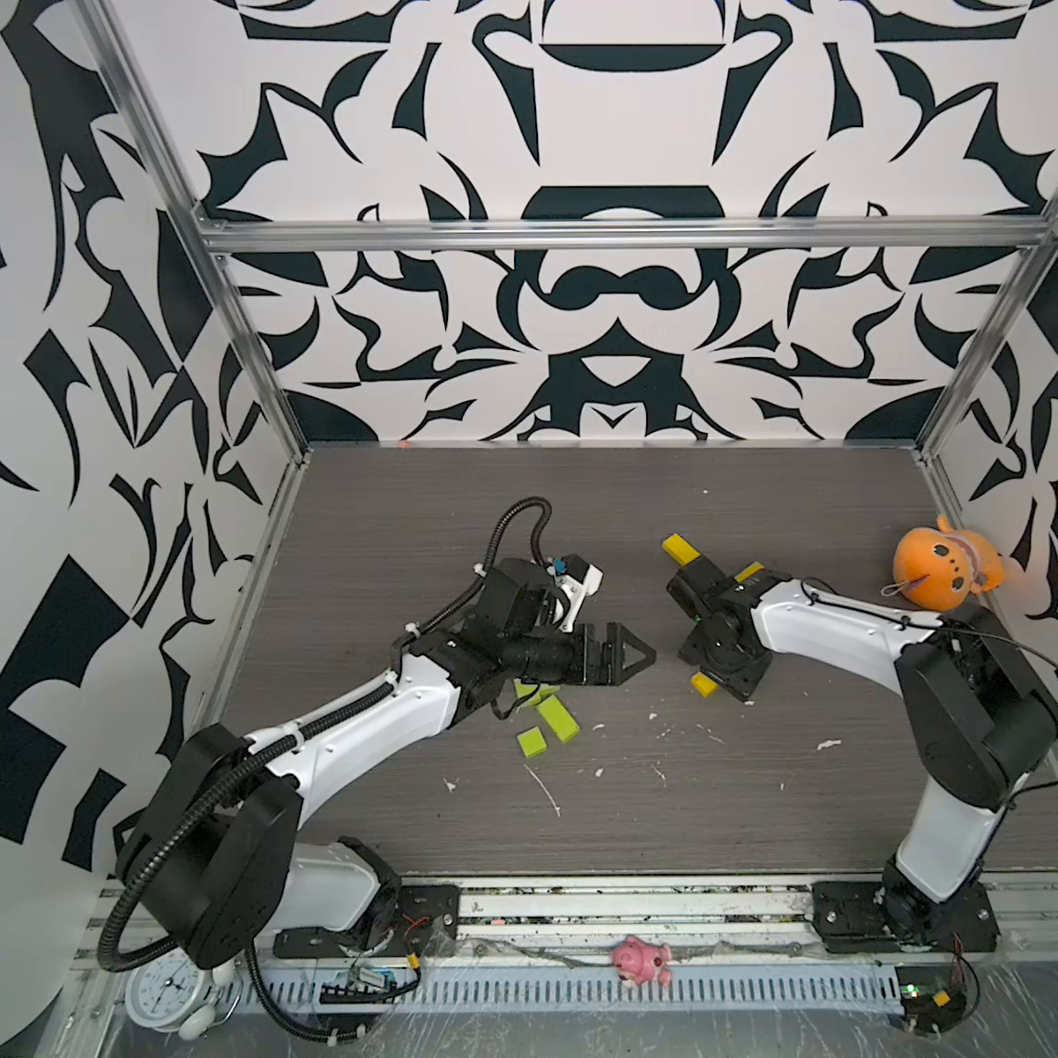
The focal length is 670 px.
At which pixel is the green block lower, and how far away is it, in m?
(552, 711), 0.902 m
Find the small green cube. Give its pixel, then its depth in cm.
(531, 740), 88.0 cm
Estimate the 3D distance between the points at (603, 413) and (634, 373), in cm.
10.4
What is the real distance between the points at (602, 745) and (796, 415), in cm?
70.2
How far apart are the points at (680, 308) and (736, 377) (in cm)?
17.5
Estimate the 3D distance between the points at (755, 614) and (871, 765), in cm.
37.0
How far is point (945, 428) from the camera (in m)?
1.21
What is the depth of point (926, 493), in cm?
120.2
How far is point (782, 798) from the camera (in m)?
0.85
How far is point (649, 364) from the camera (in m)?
1.14
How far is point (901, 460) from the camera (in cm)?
123.1
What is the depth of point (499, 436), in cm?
126.4
